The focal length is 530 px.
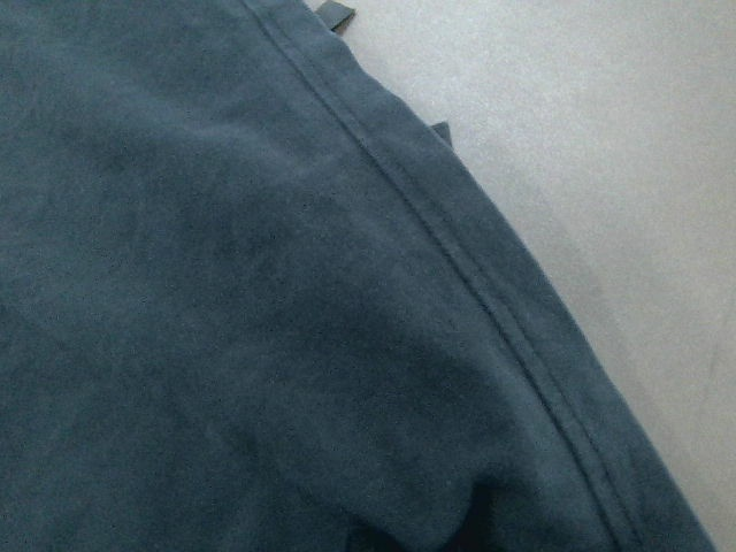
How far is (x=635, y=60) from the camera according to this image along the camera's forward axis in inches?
7.36

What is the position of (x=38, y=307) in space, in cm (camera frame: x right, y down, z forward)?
(-12.3, 1.2, 19.7)

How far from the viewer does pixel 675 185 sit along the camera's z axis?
0.559 ft

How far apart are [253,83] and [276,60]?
0.043ft

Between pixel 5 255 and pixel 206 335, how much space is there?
4.05 inches

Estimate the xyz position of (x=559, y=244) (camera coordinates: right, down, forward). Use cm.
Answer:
(6.2, -1.0, 17.3)

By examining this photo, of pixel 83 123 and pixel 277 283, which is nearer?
pixel 277 283

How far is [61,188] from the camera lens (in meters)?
0.215

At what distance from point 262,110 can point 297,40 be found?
3.6cm

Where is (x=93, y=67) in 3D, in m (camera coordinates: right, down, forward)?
(-0.120, -0.090, 0.230)

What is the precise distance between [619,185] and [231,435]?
0.486ft

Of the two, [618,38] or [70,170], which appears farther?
[70,170]

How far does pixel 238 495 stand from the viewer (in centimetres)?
16.2

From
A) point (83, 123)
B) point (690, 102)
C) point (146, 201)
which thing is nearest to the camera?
point (690, 102)

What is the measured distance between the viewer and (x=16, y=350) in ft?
0.644

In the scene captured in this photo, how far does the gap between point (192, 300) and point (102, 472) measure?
0.205 feet

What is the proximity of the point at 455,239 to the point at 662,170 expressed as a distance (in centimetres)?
7.2

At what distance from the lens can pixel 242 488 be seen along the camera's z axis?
0.531ft

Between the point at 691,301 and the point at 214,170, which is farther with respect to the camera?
the point at 214,170

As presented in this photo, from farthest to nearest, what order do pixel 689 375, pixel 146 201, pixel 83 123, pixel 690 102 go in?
1. pixel 83 123
2. pixel 146 201
3. pixel 690 102
4. pixel 689 375

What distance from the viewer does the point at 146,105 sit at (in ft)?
0.704

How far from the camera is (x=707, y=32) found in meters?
0.183

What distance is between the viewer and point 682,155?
17.3cm
